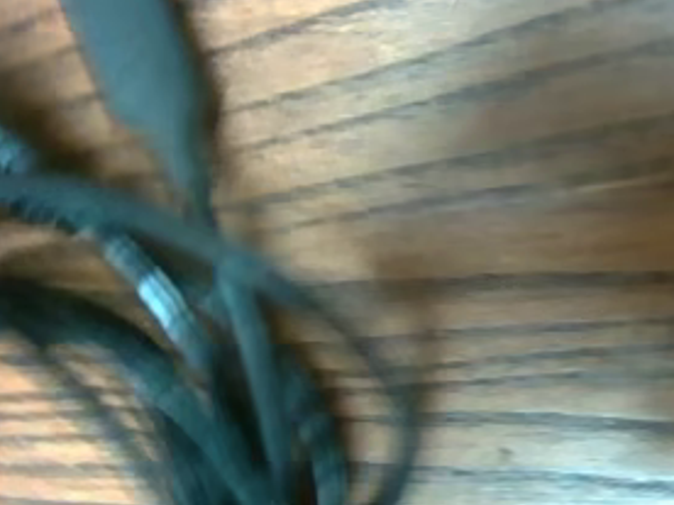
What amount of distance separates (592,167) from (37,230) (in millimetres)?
94

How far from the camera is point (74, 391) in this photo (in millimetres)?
145

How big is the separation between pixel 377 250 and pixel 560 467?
43mm

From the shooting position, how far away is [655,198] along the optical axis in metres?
0.10

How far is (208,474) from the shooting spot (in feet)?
0.44

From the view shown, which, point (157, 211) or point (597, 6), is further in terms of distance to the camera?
point (157, 211)

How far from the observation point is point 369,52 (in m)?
0.12

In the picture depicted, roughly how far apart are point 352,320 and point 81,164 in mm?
52

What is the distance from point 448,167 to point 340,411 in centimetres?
4.4

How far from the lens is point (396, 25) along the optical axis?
0.11 metres

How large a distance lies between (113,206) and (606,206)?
0.08m

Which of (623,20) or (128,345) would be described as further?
(128,345)

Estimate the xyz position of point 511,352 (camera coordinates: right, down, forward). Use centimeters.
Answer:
(2.6, 1.5, 11.5)

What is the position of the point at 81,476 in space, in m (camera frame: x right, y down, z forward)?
(-0.047, 0.042, 0.152)

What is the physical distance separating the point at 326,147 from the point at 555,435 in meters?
0.06

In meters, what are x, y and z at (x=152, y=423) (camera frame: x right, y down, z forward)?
(-0.031, 0.030, 0.140)

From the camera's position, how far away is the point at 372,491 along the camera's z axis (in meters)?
0.13

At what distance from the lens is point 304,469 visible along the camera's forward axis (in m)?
0.13

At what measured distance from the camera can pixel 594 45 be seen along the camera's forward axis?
102 mm

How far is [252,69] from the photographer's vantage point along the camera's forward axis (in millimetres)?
122
